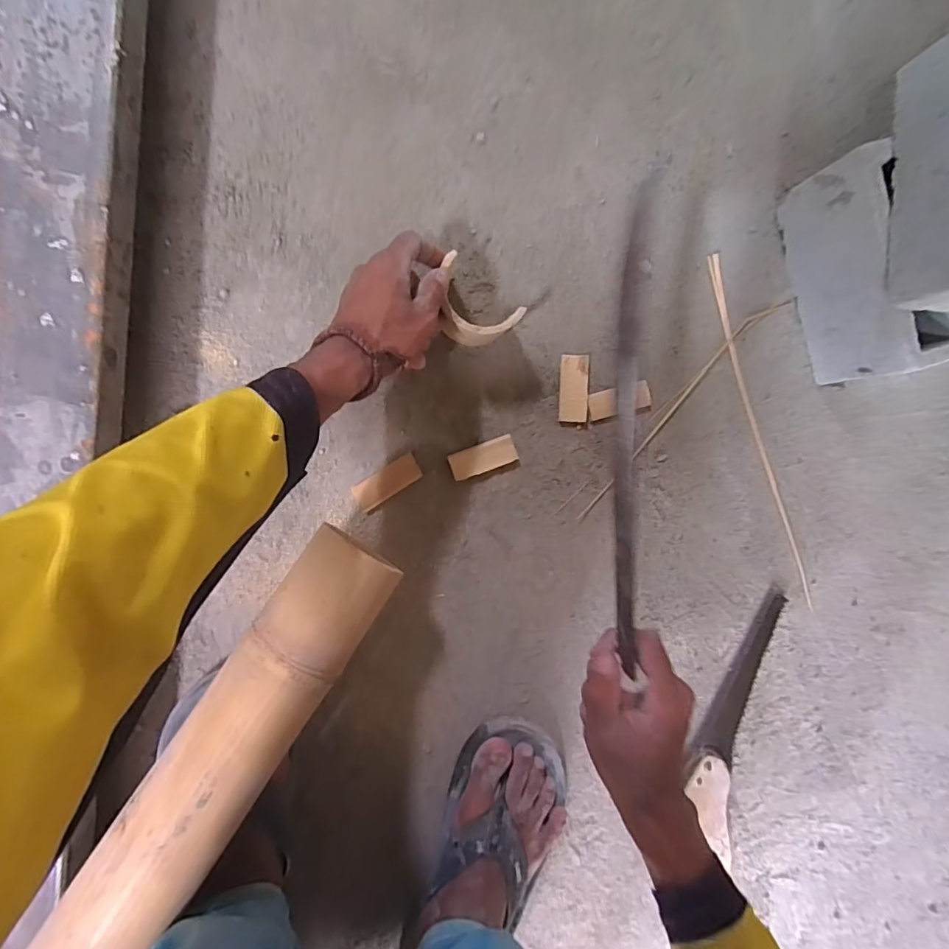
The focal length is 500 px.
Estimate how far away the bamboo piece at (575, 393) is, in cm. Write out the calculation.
Opposite edges: (574, 354), (572, 425)
True span ≈ 7.0 cm
Apparent span = √((574 − 572)² + (425 − 354)²) = 71 px
Distance = focal length × true span ÷ apparent span = 500 × 7.0 ÷ 71 = 49.3 cm
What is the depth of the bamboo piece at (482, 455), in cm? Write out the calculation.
Opposite edges: (450, 471), (515, 447)
True span ≈ 6.6 cm
Apparent span = √((515 − 450)² + (471 − 447)²) = 69 px
Distance = focal length × true span ÷ apparent span = 500 × 6.6 ÷ 69 = 47.8 cm
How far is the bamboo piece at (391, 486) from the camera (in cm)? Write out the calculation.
Opposite edges: (356, 503), (416, 461)
True span ≈ 6.8 cm
Apparent span = √((416 − 356)² + (503 − 461)²) = 73 px
Distance = focal length × true span ÷ apparent span = 500 × 6.8 ÷ 73 = 46.6 cm
